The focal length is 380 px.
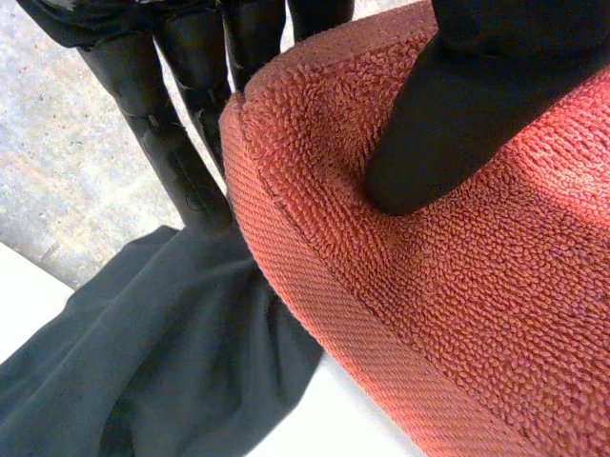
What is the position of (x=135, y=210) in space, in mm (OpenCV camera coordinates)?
(-241, -30, 528)

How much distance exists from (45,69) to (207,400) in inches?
18.58

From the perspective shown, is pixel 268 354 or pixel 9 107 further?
pixel 9 107

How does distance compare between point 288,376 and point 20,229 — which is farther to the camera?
point 20,229

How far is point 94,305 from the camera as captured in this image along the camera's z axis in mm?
223

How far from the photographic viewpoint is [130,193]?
519 millimetres

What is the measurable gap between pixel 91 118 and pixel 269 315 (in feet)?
1.372

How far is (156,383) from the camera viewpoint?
163mm

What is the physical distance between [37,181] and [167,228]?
30.1 centimetres

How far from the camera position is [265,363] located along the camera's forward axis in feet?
0.628

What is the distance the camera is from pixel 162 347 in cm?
16.4

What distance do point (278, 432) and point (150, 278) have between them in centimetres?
9.6

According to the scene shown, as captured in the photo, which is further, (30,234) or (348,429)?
(30,234)

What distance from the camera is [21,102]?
452mm

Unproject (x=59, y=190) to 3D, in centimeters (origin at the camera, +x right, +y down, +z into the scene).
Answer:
(-32.8, -5.5, 49.4)

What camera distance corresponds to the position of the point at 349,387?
0.176m

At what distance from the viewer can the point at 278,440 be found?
0.177 metres
